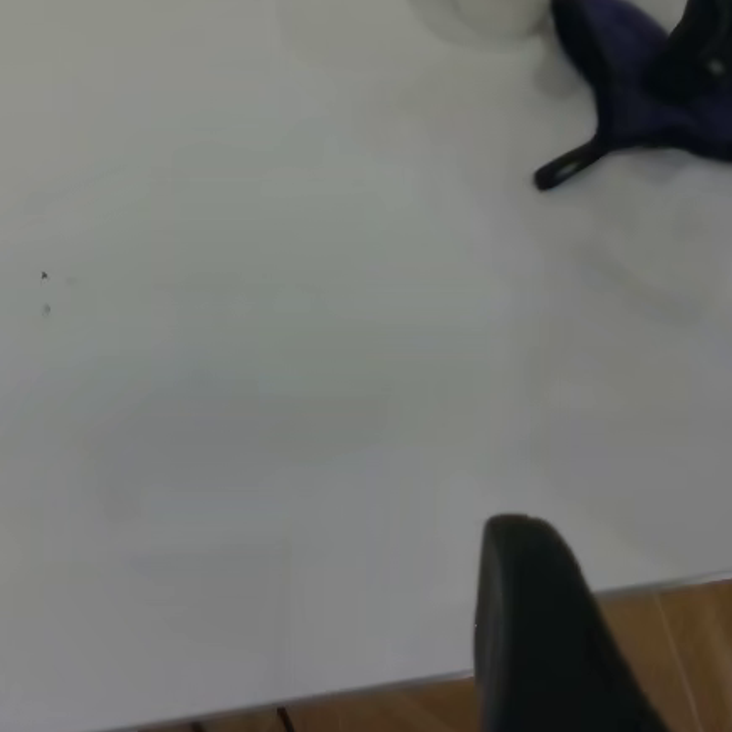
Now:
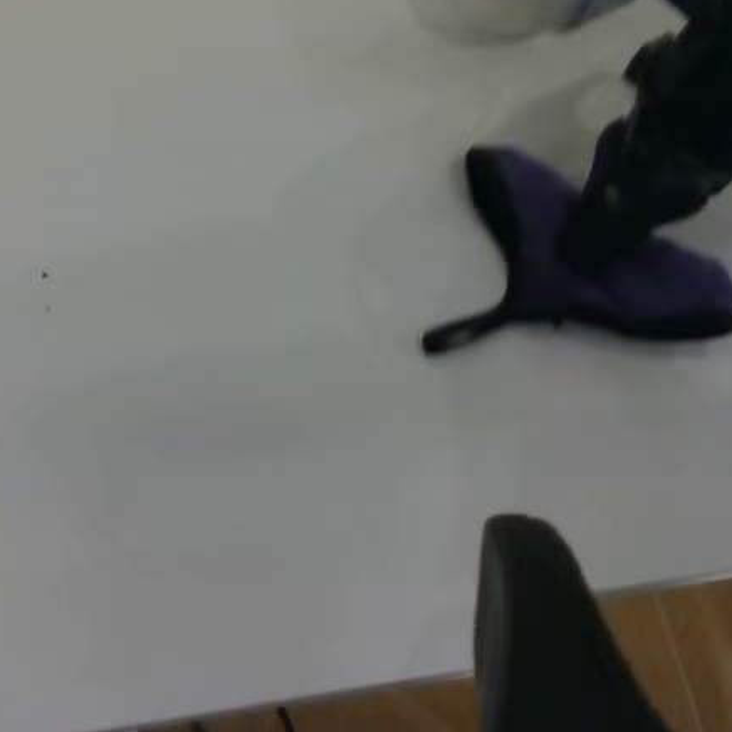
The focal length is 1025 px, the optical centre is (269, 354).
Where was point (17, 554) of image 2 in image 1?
[17, 555]
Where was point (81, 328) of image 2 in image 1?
[81, 328]
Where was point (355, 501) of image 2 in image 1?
[355, 501]
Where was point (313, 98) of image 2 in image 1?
[313, 98]
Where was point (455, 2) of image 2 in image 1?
[456, 2]
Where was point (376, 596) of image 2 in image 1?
[377, 597]
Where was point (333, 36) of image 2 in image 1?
[333, 36]
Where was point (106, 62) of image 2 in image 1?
[106, 63]
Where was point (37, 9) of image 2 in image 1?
[37, 9]
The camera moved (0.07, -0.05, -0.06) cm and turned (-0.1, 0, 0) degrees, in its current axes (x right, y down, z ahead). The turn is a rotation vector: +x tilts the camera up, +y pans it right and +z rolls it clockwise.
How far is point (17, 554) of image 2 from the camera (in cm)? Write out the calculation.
Match in image 1: (17, 555)
Lens distortion: small
Corrected for the turn = (17, 555) rotated by (0.1, 0, 0) degrees = (17, 553)
Disparity in y = 553 - 554 = -1 px, too small to triangulate
Depth by eye: about 48.5 cm
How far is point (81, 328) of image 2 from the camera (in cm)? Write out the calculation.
Match in image 1: (81, 328)
Lens distortion: small
Corrected for the turn = (81, 328) rotated by (0.1, 0, 0) degrees = (81, 326)
Disparity in y = 326 - 328 = -2 px, too small to triangulate
Depth by eye: about 53.8 cm
